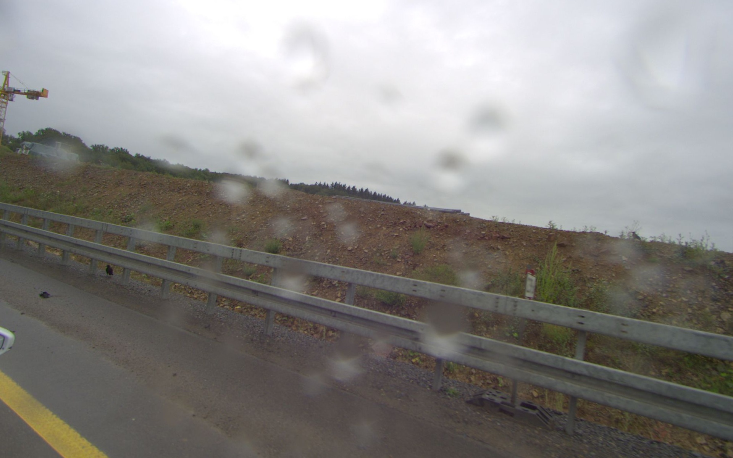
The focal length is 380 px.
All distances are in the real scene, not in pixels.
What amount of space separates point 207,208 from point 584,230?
629 inches

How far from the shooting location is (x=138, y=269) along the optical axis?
669cm

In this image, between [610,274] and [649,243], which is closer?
[610,274]

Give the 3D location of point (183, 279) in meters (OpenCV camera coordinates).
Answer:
(-2.97, 0.62, 6.07)

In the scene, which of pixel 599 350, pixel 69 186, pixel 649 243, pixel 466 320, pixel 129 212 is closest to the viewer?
pixel 599 350

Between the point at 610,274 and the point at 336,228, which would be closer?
the point at 610,274

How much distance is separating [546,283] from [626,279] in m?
1.87

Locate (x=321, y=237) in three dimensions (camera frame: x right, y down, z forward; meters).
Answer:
(-1.70, -0.08, 13.72)

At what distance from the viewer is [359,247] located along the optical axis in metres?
12.7

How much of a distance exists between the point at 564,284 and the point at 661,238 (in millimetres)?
3525

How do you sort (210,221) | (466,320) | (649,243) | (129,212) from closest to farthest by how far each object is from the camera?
(466,320) < (649,243) < (210,221) < (129,212)

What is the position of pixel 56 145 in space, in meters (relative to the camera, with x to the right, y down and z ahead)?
(-43.19, -12.49, 52.15)

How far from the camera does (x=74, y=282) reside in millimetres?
7165

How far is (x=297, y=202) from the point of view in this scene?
1695 cm

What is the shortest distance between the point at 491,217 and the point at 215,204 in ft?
42.6

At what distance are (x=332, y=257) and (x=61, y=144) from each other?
58.7m

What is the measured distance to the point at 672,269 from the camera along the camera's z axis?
9.32 m

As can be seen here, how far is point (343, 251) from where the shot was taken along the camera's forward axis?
12.7 metres

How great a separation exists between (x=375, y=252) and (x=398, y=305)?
283 centimetres

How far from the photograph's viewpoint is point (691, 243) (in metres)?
9.64

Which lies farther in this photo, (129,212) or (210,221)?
(129,212)

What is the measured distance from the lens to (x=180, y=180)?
893 inches

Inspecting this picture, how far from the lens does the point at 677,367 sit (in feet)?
23.5
